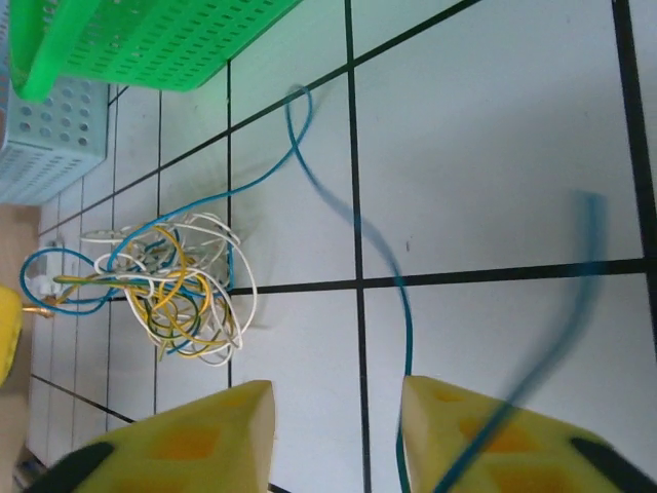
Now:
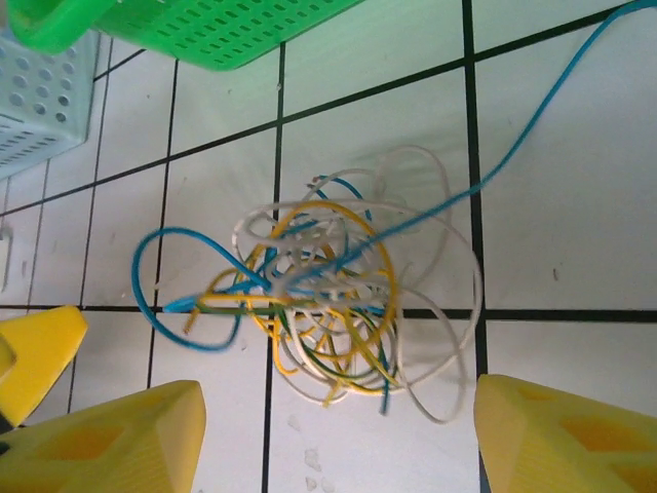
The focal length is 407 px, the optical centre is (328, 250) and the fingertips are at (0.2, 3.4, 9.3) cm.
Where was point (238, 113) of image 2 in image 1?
[202, 126]
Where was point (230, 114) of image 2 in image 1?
[197, 127]
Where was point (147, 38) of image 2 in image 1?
[111, 77]
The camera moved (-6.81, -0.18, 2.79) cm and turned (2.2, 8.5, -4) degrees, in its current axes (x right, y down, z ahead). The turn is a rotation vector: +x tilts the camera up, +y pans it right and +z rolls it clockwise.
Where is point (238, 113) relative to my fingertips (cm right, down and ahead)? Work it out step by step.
Same point in image 1: (202, 126)
Lens distortion: small
Without the rotation = (202, 126) rotated by (-2.2, -8.5, 4) degrees = (143, 125)
Parallax in x = 143 − 238 = -95 px
Pixels from centre = 143 − 328 = -185 px
Depth = (focal length × move right − pixels from centre × move ahead) / parallax = (407 × (-6.81) − (-185) × 2.79) / (-95) = (-2771.67 − (-516.15)) / (-95) = -2255.52 / (-95) = 23.7 cm
Right of the camera = (x − centre x) × depth / focal length = (238 − 328) × 23.7 / 407 = -5.2 cm
Down from the camera = (y − centre y) × depth / focal length = (113 − 250) × 23.7 / 407 = -8.0 cm
From the fingertips = (right, down, depth) − fingertips = (-5.2, -8.0, 23.7) − (0.2, 3.4, 9.3) = (-5.4, -11.4, 14.4) cm
Between the fingers? no
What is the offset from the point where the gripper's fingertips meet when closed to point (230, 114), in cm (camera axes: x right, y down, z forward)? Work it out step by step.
Same point in image 1: (197, 127)
Lens distortion: small
Without the rotation = (197, 127) rotated by (-2.2, -8.5, 4) degrees = (138, 126)
Parallax in x = 138 − 230 = -92 px
Pixels from centre = 138 − 328 = -190 px
Depth = (focal length × move right − pixels from centre × move ahead) / parallax = (407 × (-6.81) − (-190) × 2.79) / (-92) = (-2771.67 − (-530.1)) / (-92) = -2241.57 / (-92) = 24.4 cm
Right of the camera = (x − centre x) × depth / focal length = (230 − 328) × 24.4 / 407 = -5.9 cm
Down from the camera = (y − centre y) × depth / focal length = (114 − 250) × 24.4 / 407 = -8.2 cm
From the fingertips = (right, down, depth) − fingertips = (-5.9, -8.2, 24.4) − (0.2, 3.4, 9.3) = (-6.1, -11.6, 15.1) cm
Between the fingers? no
